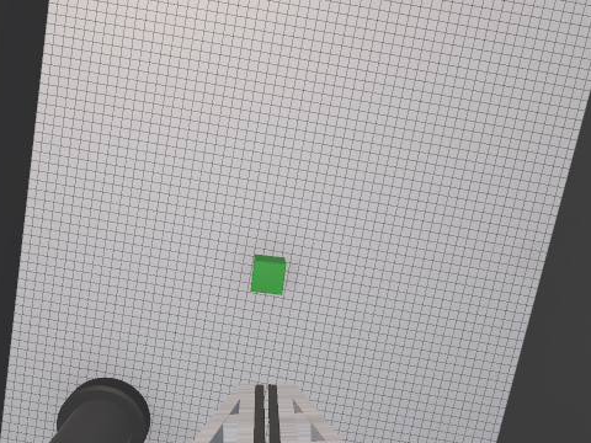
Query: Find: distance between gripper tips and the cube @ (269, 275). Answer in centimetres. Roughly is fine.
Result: 30cm.
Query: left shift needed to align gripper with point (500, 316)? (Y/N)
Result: N.
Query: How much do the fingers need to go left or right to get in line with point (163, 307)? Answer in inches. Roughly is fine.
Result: 4in to the left.
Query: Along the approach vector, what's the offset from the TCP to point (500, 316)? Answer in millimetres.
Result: 318mm.
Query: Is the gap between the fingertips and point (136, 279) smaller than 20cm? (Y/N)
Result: N.
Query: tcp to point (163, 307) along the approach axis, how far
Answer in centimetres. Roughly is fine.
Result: 32cm.
